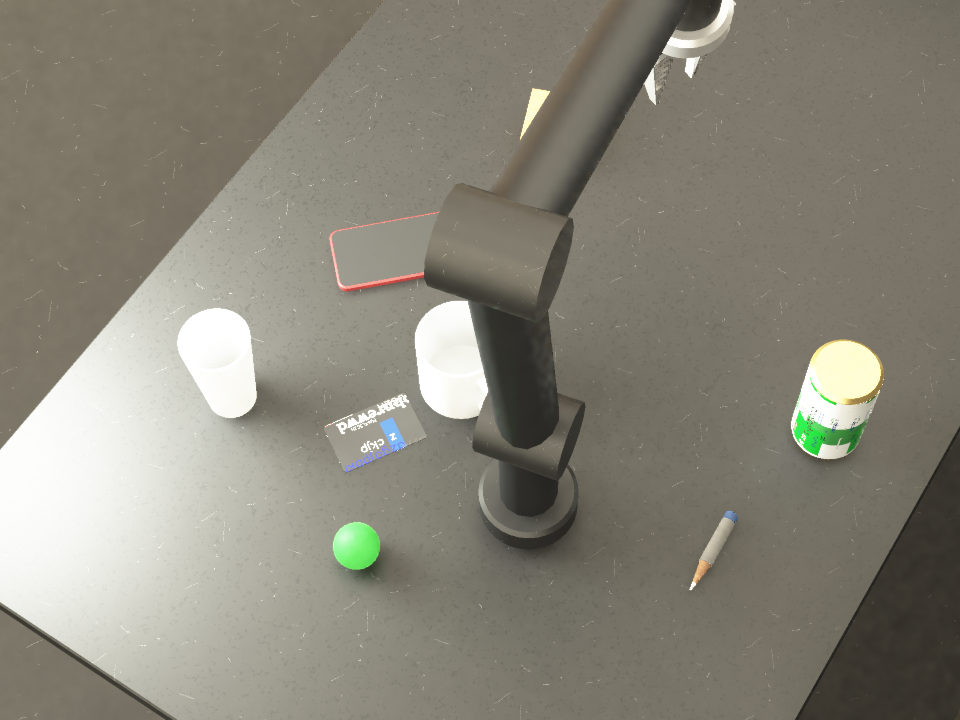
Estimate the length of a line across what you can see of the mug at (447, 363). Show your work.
Actual size: about 11.0 cm
Endpoints: (435, 307), (460, 418)
Size in pixels = sqrt((460 - 435)^2 + (418 - 307)^2) = 114 px
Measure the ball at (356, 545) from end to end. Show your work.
Actual size: about 4.1 cm
Endpoints: (340, 562), (372, 529)
Size in pixels = sqrt((372 - 340)^2 + (562 - 529)^2) = 46 px
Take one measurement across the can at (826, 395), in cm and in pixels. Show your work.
Actual size: about 6.4 cm
Endpoints: (802, 386), (870, 413)
Size in pixels = sqrt((870 - 802)^2 + (413 - 386)^2) = 73 px
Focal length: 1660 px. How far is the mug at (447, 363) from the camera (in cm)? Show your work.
Distance from the camera = focal length * actual size / size in pixels = 1660 * 11.0 / 114 = 160.2 cm
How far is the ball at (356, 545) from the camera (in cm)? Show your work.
Distance from the camera = focal length * actual size / size in pixels = 1660 * 4.1 / 46 = 148.0 cm
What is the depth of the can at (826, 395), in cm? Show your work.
Distance from the camera = focal length * actual size / size in pixels = 1660 * 6.4 / 73 = 145.5 cm
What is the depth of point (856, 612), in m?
1.50
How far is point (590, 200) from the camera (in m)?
1.72
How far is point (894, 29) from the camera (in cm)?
181.6
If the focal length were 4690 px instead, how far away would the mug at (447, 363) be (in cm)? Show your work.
Distance from the camera = focal length * actual size / size in pixels = 4690 * 11.0 / 114 = 452.5 cm
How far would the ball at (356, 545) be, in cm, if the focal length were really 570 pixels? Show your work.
Distance from the camera = focal length * actual size / size in pixels = 570 * 4.1 / 46 = 50.8 cm
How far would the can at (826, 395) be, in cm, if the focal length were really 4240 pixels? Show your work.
Distance from the camera = focal length * actual size / size in pixels = 4240 * 6.4 / 73 = 371.7 cm
